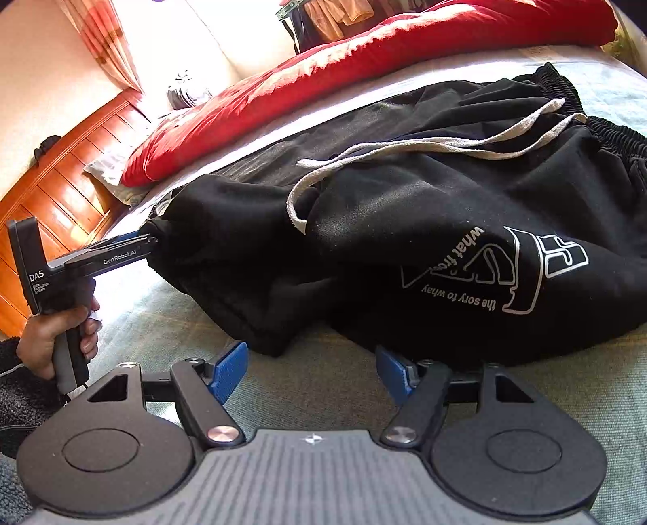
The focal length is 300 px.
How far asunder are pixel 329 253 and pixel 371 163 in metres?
0.078

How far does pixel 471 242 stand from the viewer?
0.116m

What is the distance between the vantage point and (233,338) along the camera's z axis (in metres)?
0.237

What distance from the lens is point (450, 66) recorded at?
1.412 ft

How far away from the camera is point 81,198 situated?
42.91 inches

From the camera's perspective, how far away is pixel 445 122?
0.218 meters

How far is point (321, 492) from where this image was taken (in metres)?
0.042

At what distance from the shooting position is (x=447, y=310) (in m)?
0.153

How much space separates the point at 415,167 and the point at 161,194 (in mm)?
939

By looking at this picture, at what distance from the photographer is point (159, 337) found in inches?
12.09

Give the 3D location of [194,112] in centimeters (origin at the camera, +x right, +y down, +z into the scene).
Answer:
(-51.4, -70.6, 107.5)

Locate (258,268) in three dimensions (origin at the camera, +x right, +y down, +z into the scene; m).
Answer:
(-0.045, -0.007, 0.241)

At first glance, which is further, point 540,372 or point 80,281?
point 80,281

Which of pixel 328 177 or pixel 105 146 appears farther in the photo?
pixel 105 146

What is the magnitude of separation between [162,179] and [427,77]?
103.4cm

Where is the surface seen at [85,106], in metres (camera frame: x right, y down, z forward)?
(-1.281, -0.959, 1.109)

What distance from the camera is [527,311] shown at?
4.20 inches

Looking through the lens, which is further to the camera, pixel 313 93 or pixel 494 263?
pixel 313 93

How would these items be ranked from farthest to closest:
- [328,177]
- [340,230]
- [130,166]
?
[130,166] > [328,177] > [340,230]

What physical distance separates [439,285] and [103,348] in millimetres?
468

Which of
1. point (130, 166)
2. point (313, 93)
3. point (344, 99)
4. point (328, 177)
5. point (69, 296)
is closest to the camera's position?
point (328, 177)

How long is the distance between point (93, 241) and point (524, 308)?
5.080 ft

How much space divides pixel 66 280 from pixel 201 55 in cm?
260.9
